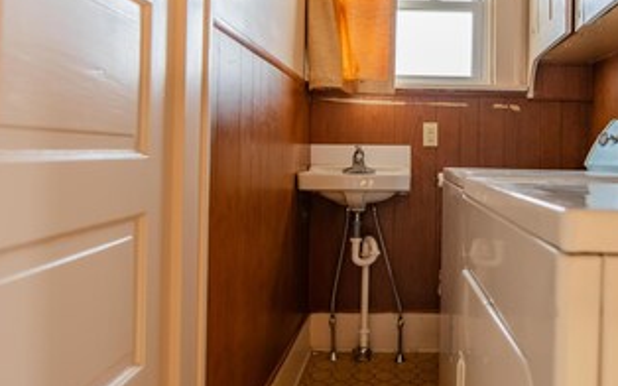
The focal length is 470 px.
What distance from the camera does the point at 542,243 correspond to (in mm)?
465

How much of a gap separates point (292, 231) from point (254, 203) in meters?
0.54

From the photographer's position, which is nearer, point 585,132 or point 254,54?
point 254,54

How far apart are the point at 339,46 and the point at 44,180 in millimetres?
1643

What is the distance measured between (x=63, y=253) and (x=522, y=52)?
2014 millimetres

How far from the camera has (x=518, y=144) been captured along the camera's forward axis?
6.84ft

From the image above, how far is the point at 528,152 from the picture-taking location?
2079mm

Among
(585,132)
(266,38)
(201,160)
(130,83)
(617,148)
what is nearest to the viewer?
(130,83)

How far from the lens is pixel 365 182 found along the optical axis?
1.96 meters

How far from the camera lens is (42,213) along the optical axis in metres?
0.70

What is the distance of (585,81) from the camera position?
195 cm

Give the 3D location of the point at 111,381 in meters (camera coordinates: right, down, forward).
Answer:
(-0.29, 0.29, 0.89)

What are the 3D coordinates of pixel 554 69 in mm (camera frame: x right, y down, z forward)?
(1167, -582, 1982)

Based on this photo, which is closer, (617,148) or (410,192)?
(617,148)

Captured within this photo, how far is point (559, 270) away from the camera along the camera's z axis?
41cm

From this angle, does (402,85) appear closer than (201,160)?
No

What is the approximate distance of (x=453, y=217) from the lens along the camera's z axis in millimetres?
1170

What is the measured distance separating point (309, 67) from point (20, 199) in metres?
1.67

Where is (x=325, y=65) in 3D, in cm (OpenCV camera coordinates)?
(9, -59, 215)

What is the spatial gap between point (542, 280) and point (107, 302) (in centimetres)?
68

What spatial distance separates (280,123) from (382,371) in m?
1.16

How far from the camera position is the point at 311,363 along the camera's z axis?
89.5 inches

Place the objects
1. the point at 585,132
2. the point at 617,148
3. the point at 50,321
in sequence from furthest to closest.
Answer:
the point at 585,132, the point at 617,148, the point at 50,321
